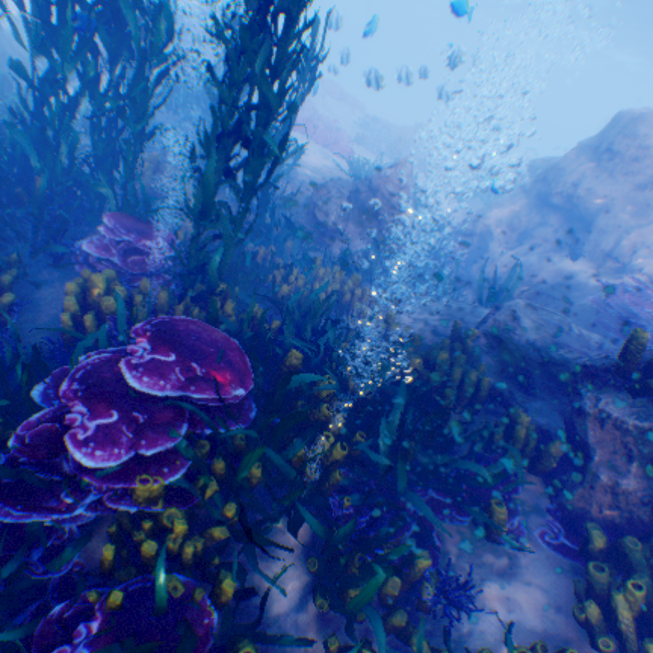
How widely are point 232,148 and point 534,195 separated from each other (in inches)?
484

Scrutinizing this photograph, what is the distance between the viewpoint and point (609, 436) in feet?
15.7

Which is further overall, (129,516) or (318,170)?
(318,170)

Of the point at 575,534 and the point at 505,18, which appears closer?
the point at 575,534

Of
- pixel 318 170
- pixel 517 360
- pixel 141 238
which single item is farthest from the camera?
pixel 318 170

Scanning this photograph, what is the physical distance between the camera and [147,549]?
3222 mm

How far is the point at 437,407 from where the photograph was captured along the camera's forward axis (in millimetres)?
5122

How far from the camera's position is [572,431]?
5.16 m

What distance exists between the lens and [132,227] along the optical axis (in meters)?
6.35

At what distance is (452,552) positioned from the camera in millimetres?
4647

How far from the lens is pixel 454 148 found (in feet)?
80.3

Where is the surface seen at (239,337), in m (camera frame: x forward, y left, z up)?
(5.19, 0.94, -0.13)

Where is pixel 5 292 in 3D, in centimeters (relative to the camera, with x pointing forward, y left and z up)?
(534, 359, 37)

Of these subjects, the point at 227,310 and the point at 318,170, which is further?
the point at 318,170

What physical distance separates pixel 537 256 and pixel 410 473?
1013 cm

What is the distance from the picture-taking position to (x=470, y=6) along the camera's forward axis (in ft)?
190

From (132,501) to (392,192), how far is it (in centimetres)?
1084

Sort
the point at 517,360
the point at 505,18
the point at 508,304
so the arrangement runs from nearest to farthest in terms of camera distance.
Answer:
the point at 517,360
the point at 508,304
the point at 505,18

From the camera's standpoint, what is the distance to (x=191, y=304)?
5.37m

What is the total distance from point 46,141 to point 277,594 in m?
6.18

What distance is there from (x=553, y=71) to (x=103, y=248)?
9378cm

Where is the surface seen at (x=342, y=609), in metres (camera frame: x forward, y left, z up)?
(3.49, -0.12, -2.11)

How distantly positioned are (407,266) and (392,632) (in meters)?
6.93
